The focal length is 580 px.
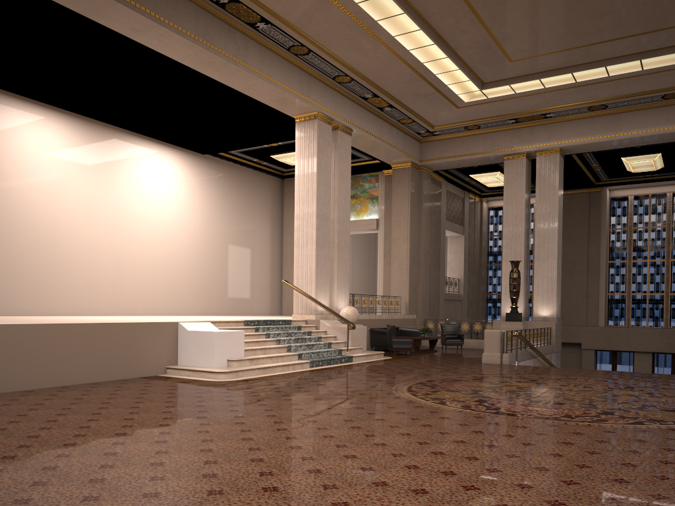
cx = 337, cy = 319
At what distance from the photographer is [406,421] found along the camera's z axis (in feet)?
21.2

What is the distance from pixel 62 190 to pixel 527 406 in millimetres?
13045

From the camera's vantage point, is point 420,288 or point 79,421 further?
point 420,288

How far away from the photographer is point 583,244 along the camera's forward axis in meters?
23.9

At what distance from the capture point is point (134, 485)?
4034 millimetres

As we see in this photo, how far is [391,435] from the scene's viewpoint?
18.8 feet

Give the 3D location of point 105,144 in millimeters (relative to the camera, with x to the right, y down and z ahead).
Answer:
(-6478, -4882, 16191)

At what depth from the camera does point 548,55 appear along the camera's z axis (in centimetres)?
1397

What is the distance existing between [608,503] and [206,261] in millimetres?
17302

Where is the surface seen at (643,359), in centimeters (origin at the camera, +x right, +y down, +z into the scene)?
(1197, 155, 2269)

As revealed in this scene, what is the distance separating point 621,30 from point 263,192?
13.1 meters

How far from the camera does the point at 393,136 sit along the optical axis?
18.6m

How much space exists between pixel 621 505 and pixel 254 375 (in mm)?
7752

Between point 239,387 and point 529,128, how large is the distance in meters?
13.9

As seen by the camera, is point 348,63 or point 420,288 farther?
point 420,288

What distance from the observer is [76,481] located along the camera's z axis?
161 inches

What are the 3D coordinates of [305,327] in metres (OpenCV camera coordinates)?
(-0.81, 0.19, 14.70)

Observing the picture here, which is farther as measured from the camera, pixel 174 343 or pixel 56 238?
pixel 56 238

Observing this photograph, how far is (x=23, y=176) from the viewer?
1426cm

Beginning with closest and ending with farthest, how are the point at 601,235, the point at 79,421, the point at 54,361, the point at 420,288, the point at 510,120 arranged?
the point at 79,421 < the point at 54,361 < the point at 510,120 < the point at 420,288 < the point at 601,235

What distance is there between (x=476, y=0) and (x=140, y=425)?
34.3 ft

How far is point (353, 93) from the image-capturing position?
1610 centimetres

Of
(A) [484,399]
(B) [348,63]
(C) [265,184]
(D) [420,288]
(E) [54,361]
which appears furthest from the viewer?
(C) [265,184]
